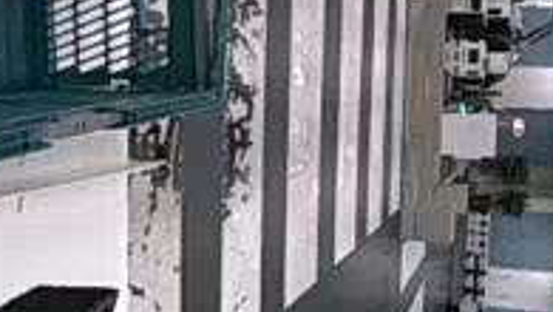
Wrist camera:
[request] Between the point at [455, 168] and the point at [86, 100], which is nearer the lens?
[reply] The point at [86, 100].
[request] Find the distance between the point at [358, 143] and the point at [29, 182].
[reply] 4.20 m.
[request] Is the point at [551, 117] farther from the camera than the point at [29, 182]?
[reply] Yes.
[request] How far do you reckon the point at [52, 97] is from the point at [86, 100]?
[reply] 0.04 m.
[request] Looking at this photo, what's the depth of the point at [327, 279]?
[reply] 4.00 m.
